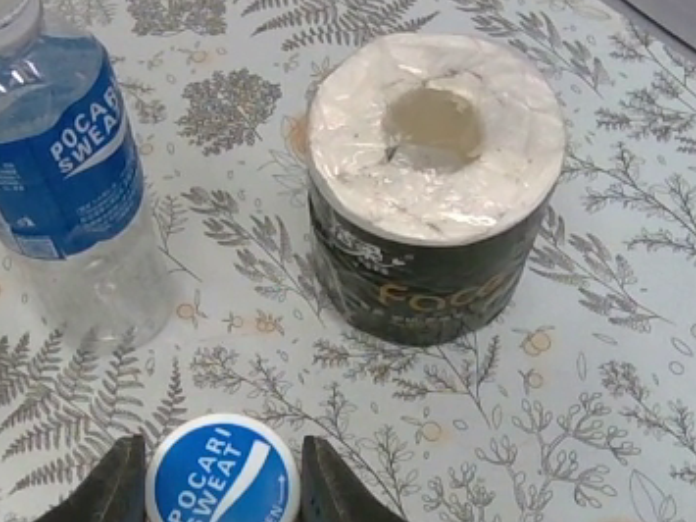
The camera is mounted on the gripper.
**compared to the blue-topped cap at pixel (222, 477), is the blue-labelled bottle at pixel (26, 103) farther from or closer to the camera?**
farther

**in the frame, does the blue-topped cap at pixel (222, 477) sit left or right of the blue-labelled bottle?**
right

**Does the blue-topped cap at pixel (222, 477) need to move down or up in the image so that it reaches the blue-labelled bottle?**
up

